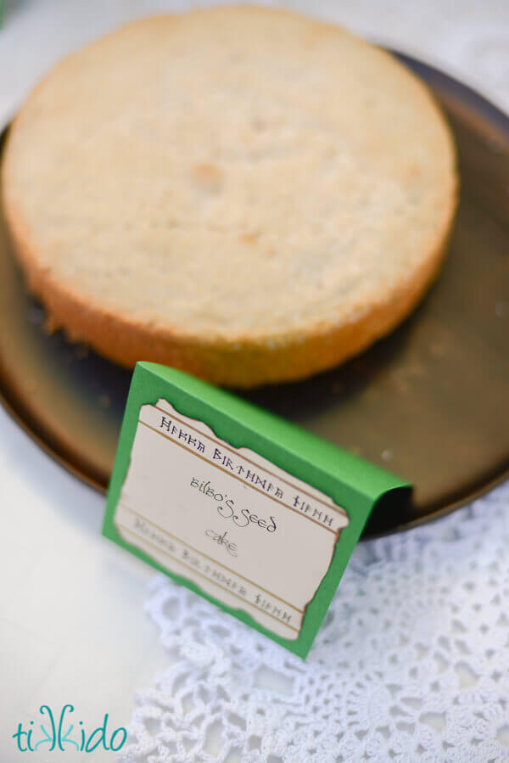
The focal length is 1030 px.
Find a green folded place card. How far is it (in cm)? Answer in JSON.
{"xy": [238, 502], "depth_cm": 35.3}
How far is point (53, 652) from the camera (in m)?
0.391
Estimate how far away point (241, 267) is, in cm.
42.8
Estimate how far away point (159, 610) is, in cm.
40.0
